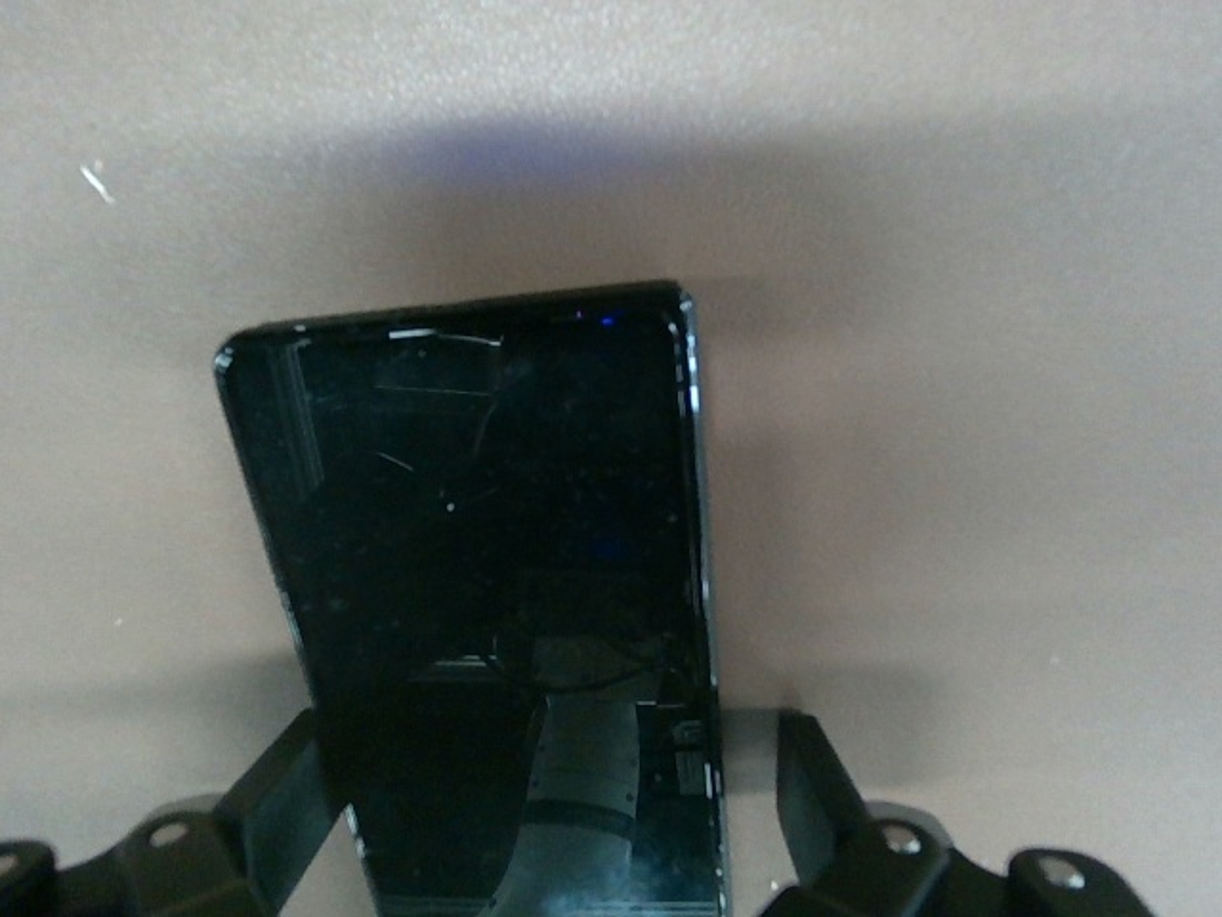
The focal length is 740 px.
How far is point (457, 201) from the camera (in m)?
0.106
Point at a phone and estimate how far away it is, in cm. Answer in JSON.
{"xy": [472, 472], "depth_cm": 11.2}
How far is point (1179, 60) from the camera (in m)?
0.099
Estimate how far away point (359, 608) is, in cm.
12.1
